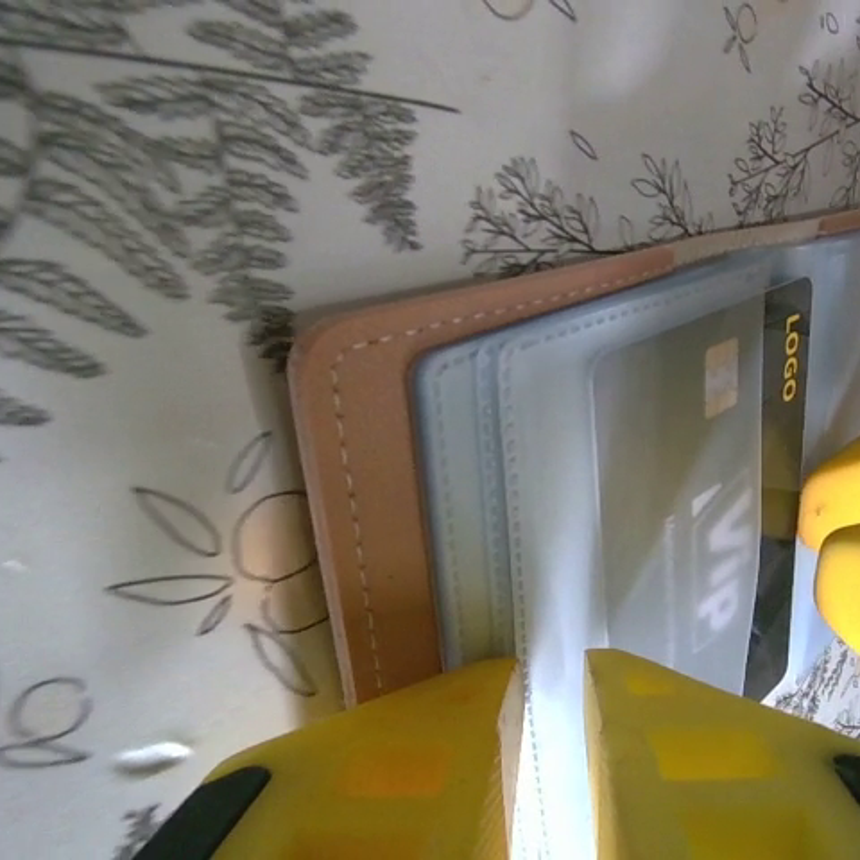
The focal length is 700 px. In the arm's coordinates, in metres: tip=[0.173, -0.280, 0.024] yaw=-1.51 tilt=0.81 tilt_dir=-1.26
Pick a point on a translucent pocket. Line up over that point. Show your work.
Translucent pocket: at (678, 502)
Going straight down, the gripper lands at: (528, 674)
Gap right in the picture ≈ 0.031 m
Gap up in the picture ≈ 0.016 m
Picture right, in the arm's axes = (cos(yaw), sin(yaw)) = (cos(-1.51), sin(-1.51)) = (0.061, -0.998)
Picture up, in the arm's axes = (-sin(yaw), cos(yaw)) = (0.998, 0.061)
Move = gap right × picture right + gap up × picture up = 0.031 × (0.061, -0.998) + 0.016 × (0.998, 0.061) = (0.018, -0.030) m
New position = tip + move = (0.173, -0.280) + (0.018, -0.030) = (0.191, -0.310) m
Length of the move = √(0.018² + (-0.030)²) = 0.035 m
Lined up before the move (within 0.02 m)? 0.035 ≥ 0.02, so no
